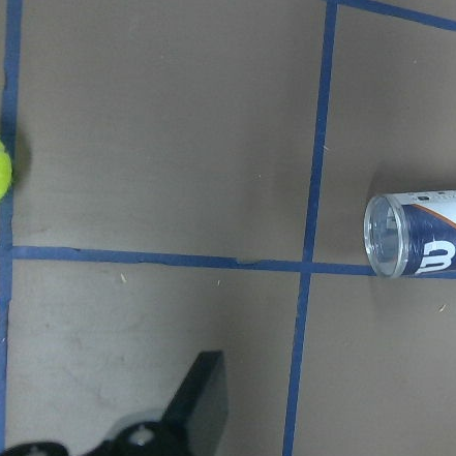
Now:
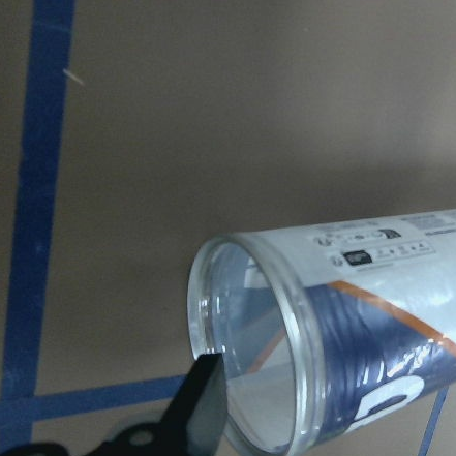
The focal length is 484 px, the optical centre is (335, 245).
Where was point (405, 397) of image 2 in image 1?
[447, 253]
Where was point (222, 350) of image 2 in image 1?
[376, 246]
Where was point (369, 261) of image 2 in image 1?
[428, 199]
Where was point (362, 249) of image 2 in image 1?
[426, 196]
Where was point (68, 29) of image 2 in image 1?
[325, 134]
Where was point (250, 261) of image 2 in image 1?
[386, 209]
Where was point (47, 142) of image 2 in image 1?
[318, 169]
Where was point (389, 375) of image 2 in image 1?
[437, 239]
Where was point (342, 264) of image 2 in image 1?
[416, 199]
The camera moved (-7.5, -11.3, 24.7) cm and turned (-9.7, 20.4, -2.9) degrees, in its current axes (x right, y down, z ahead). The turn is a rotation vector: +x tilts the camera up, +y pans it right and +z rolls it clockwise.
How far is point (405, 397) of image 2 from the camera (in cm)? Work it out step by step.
Same point in image 1: (447, 253)
Lens distortion: small
Corrected for the turn = (447, 253) rotated by (9.7, -20.4, 2.9) degrees = (274, 171)
Disparity in y = 171 - 397 = -226 px
Pixels from centre = 171 - 245 = -74 px
Depth = (focal length * move down - pixels from centre * move ahead) / disparity = (484 * (-11.3) - (-74) * 24.7) / (-226) = (-5469.2 - (-1827.8)) / (-226) = -3641.4 / (-226) = 16.1 cm
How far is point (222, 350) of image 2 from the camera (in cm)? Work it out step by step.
Same point in image 1: (376, 246)
Lens distortion: small
Corrected for the turn = (376, 246) rotated by (9.7, -20.4, 2.9) degrees = (201, 159)
Disparity in y = 159 - 350 = -191 px
Pixels from centre = 159 - 245 = -86 px
Depth = (focal length * move down - pixels from centre * move ahead) / disparity = (484 * (-11.3) - (-86) * 24.7) / (-191) = (-5469.2 - (-2124.2)) / (-191) = -3345 / (-191) = 17.5 cm
